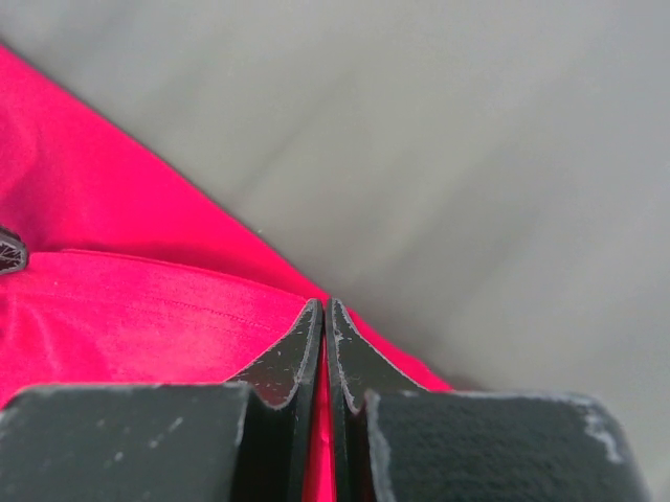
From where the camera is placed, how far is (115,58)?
0.682 ft

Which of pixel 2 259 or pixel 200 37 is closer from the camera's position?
pixel 2 259

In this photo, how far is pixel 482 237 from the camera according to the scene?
0.194m

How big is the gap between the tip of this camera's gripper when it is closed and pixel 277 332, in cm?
4.8

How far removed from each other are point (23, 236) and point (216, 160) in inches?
4.12

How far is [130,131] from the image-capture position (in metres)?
0.205

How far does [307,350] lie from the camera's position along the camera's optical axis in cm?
9.8

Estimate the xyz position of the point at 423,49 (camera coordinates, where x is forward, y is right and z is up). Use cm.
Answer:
(20.2, 4.4, 10.2)

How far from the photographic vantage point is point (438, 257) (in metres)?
0.194

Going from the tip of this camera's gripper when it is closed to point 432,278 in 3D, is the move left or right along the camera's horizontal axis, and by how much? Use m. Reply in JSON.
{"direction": "right", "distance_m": 0.050}

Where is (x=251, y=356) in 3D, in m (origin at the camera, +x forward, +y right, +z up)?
(0.190, -0.039, -0.047)

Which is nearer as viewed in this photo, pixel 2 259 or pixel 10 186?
pixel 2 259

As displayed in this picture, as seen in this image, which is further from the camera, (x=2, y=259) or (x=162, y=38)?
(x=162, y=38)

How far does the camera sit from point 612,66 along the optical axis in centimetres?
19.6

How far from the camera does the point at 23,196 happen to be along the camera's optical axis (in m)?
0.204

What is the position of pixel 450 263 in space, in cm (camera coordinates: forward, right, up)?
(19.4, 5.5, -0.4)

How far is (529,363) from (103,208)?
0.218 meters

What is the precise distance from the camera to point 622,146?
0.635ft

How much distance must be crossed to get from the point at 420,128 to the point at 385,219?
0.157ft

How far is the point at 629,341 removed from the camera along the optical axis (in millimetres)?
188

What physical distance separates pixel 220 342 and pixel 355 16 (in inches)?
6.82

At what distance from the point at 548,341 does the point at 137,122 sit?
226mm

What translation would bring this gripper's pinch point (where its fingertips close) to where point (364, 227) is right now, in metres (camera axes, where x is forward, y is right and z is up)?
(0.048, 0.018, 0.033)

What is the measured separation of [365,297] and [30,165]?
0.592 ft

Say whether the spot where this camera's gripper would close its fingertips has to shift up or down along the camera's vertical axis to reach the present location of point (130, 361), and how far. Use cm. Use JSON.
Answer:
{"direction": "down", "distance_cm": 3.0}
